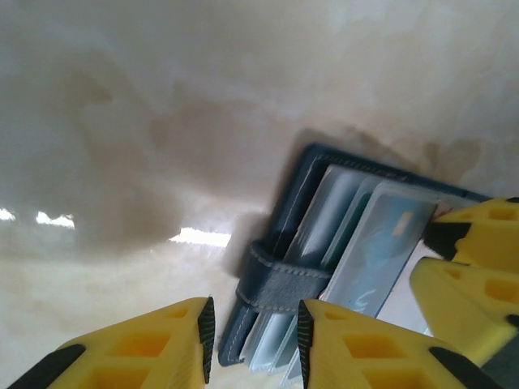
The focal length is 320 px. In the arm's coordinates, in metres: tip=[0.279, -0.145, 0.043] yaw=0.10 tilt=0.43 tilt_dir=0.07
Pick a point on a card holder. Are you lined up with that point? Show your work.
Card holder: pixel (272, 285)
Where the gripper would land: (222, 255)
Gap right in the picture ~ 0.012 m
Gap up in the picture ~ -0.006 m
Picture right, in the arm's axes = (cos(yaw), sin(yaw)) = (cos(0.10), sin(0.10)) = (0.995, 0.100)
Picture up, in the arm's axes = (-sin(yaw), cos(yaw)) = (-0.100, 0.995)
Move = gap right * picture right + gap up * picture up = 0.012 * (0.995, 0.100) + (-0.006) * (-0.100, 0.995) = (0.013, -0.005) m
Target = tip + move = (0.279, -0.145) + (0.013, -0.005) = (0.292, -0.150) m
Distance to move = sqrt(0.013**2 + (-0.005)**2) = 0.014 m
Lined up (within 0.02 m)? 0.014 < 0.02, so yes
